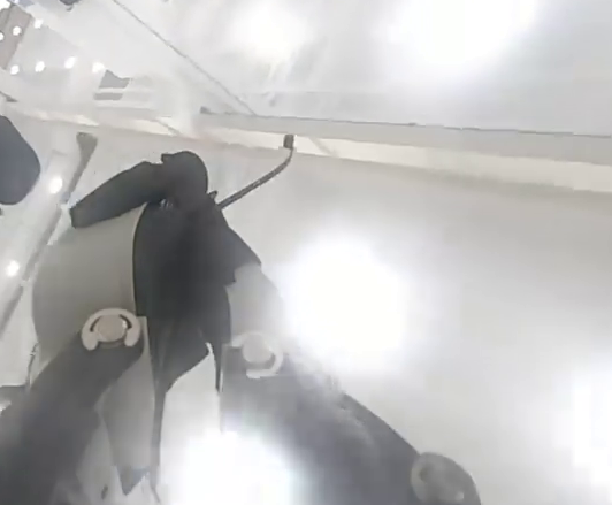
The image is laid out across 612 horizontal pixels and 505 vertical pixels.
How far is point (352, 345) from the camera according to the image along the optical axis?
4720mm

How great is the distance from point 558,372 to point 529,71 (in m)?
2.009

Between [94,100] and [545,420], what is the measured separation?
19.788ft

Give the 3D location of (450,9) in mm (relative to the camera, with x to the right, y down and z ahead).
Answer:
(1031, -1866, 4136)

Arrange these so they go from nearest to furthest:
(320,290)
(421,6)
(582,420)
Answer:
(582,420), (421,6), (320,290)

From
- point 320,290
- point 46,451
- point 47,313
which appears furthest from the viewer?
point 320,290

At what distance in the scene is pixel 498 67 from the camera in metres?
3.914

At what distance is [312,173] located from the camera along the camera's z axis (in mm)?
5191

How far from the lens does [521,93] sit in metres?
3.836

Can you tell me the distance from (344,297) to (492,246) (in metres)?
1.277

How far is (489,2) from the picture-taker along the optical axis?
3.960 metres

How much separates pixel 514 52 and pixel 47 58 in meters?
5.761

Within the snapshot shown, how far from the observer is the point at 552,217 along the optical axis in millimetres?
3984

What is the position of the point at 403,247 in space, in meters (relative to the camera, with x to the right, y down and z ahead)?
(0.741, -0.060, 4.594)

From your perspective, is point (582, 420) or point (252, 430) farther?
point (582, 420)

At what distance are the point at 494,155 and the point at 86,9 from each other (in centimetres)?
423.5

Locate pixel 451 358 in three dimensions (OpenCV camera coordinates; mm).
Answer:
(1019, 779, 4284)

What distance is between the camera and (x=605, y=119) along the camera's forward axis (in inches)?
140.99

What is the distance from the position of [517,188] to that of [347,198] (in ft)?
4.544

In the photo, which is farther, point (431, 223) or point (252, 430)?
point (431, 223)

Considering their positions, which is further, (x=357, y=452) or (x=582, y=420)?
(x=582, y=420)

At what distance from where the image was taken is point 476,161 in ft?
13.352

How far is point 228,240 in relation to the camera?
0.374 feet
